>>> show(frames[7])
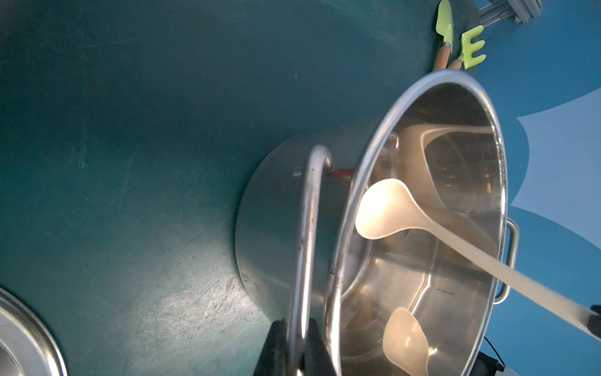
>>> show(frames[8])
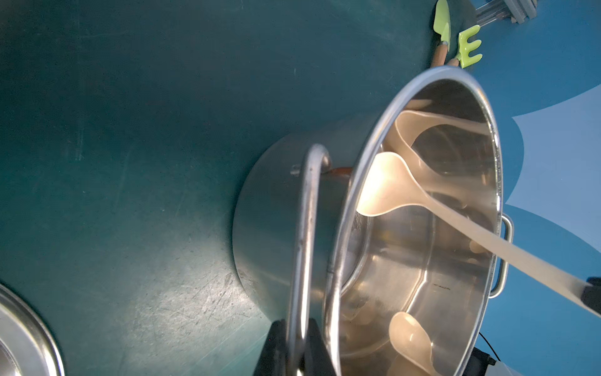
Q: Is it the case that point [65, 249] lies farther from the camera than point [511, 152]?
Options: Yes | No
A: No
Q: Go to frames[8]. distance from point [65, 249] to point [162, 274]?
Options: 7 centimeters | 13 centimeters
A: 7 centimeters
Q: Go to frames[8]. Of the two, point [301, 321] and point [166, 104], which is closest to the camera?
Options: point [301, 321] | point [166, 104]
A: point [301, 321]
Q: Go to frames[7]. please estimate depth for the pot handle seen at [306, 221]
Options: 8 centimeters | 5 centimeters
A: 8 centimeters
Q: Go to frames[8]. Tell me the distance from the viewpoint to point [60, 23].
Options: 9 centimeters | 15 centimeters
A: 15 centimeters
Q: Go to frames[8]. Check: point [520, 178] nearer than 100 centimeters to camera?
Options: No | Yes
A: Yes
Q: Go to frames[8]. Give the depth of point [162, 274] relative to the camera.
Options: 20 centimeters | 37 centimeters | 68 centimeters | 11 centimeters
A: 20 centimeters
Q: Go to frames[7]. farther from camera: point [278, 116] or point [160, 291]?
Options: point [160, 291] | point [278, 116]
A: point [278, 116]
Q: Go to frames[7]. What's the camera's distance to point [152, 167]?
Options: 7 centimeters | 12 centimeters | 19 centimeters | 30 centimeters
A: 19 centimeters
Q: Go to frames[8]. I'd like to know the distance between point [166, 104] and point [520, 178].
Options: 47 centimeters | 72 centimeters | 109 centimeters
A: 72 centimeters
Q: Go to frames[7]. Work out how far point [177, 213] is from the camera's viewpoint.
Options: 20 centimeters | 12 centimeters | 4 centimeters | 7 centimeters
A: 20 centimeters
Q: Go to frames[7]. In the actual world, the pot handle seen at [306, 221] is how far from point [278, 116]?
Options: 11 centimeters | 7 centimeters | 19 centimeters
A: 19 centimeters
